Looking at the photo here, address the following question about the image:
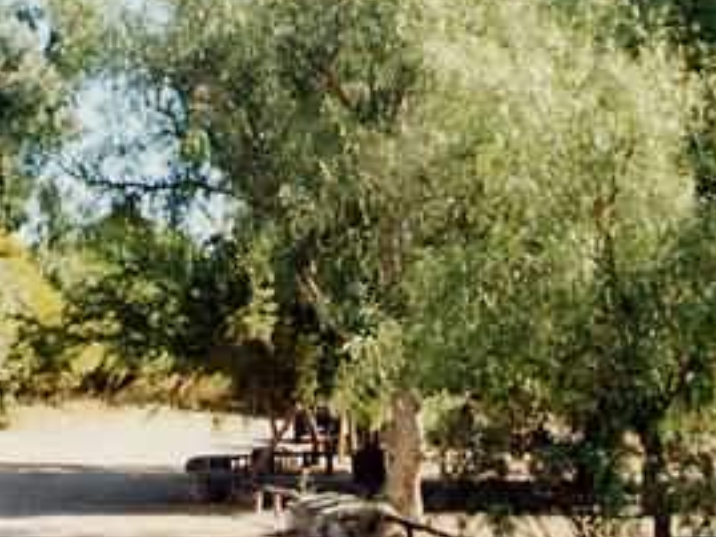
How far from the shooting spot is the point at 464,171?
51.4 ft

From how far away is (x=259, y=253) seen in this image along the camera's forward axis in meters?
19.2

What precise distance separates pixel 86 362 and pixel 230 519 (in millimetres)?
12405

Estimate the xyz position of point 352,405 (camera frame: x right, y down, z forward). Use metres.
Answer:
(-0.06, 1.60, 18.95)

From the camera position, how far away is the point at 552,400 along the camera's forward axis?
12635 millimetres

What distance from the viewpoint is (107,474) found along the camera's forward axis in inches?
1161

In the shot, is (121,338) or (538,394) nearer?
(538,394)

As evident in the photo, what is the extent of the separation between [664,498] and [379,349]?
415 centimetres

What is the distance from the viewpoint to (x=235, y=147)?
61.1ft

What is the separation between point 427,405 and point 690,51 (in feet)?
15.3

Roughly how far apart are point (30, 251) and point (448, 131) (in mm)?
29319

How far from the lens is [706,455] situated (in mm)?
12706

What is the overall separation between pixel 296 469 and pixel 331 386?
731cm

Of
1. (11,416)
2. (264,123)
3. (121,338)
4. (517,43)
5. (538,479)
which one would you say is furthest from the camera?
(11,416)

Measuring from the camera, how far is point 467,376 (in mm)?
12752

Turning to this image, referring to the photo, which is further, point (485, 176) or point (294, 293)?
point (294, 293)

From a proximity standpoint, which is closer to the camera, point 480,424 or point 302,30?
point 480,424

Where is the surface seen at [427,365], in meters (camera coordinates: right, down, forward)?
(0.55, 0.77, 12.87)

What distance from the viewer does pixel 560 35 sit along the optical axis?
45.6ft

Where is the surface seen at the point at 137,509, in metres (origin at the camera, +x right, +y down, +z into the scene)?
(-3.07, 3.35, 22.61)

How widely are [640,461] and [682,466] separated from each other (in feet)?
1.11

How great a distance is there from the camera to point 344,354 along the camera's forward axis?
1899cm

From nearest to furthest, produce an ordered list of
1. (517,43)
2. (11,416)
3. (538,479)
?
1. (538,479)
2. (517,43)
3. (11,416)
